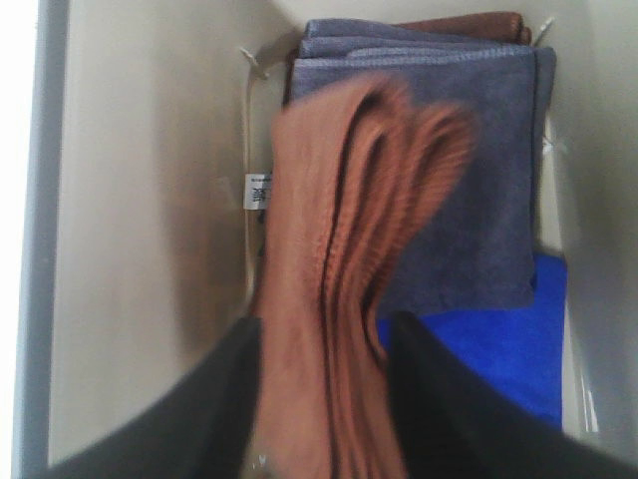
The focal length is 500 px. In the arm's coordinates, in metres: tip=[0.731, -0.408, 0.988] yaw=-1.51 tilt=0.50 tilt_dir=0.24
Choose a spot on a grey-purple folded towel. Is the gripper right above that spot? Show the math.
Grey-purple folded towel: pixel (478, 180)
Spot straight below the gripper: (339, 310)
Offset right in the image: about 0.084 m
Offset up in the image: about 0.080 m
Image right, in the arm's axes = (cos(yaw), sin(yaw)) = (cos(-1.51), sin(-1.51)) = (0.061, -0.998)
Image up, in the arm's axes = (-sin(yaw), cos(yaw)) = (0.998, 0.061)
Move = offset right * image right + offset up * image up = 0.084 * (0.061, -0.998) + 0.080 * (0.998, 0.061) = (0.085, -0.079) m
New position = tip + move = (0.731, -0.408) + (0.085, -0.079) = (0.816, -0.487) m
Length of the move = sqrt(0.085^2 + (-0.079)^2) = 0.116 m
Lined up (within 0.02 m)? 0.116 >= 0.02, so no
